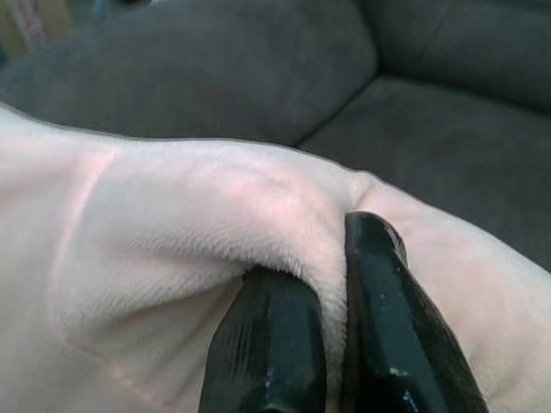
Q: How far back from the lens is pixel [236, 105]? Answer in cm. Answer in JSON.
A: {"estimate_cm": 45.2}
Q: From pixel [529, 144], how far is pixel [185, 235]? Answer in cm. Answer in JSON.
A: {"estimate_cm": 52.6}
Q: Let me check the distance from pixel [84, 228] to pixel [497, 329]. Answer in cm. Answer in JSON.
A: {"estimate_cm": 8.3}
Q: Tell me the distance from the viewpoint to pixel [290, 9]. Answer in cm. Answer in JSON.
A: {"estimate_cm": 54.8}
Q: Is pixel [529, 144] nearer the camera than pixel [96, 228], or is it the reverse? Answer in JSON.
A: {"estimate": "pixel [96, 228]"}
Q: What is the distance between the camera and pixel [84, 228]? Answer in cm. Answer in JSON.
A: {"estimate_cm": 9.0}
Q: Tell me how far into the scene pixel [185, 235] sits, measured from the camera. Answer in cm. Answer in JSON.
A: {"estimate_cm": 7.2}
